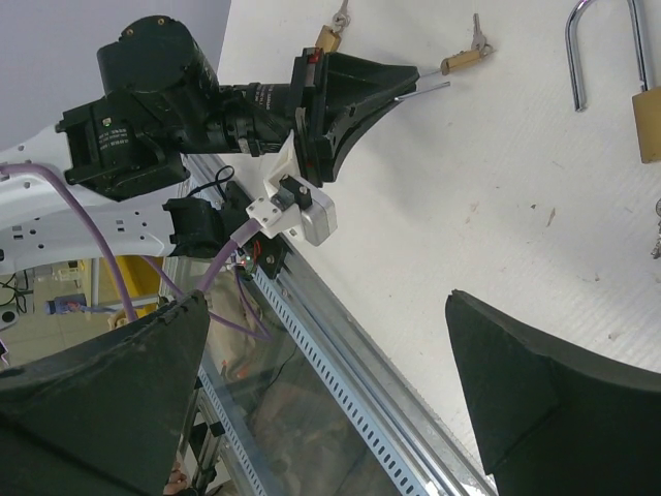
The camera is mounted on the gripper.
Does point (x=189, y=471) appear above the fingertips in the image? No.
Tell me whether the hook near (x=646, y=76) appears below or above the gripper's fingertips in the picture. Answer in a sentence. The hook near (x=646, y=76) appears above the gripper's fingertips in the picture.
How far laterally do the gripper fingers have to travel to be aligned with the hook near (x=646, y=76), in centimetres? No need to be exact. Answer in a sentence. Measured sideways from the fingers, the position of the hook near (x=646, y=76) is 21 centimetres right.
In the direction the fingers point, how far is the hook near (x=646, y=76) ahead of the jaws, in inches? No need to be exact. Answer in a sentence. The approach-axis offset between the TCP and the hook near (x=646, y=76) is 7 inches.
